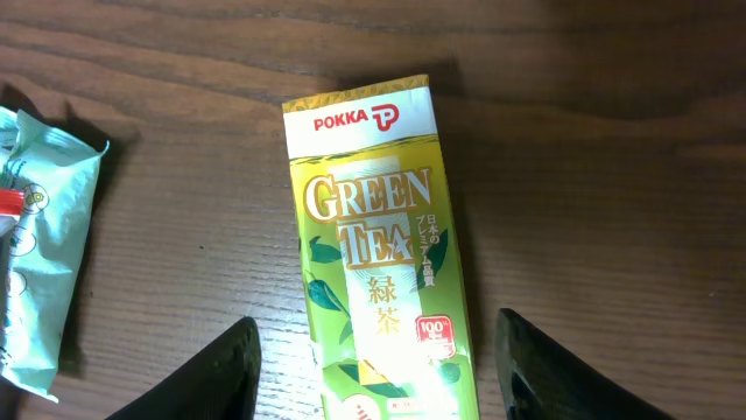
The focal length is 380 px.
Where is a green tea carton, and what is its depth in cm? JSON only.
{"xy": [379, 250], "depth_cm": 13.0}
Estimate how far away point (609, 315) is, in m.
0.16
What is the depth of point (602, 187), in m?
0.16
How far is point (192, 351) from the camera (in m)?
0.18
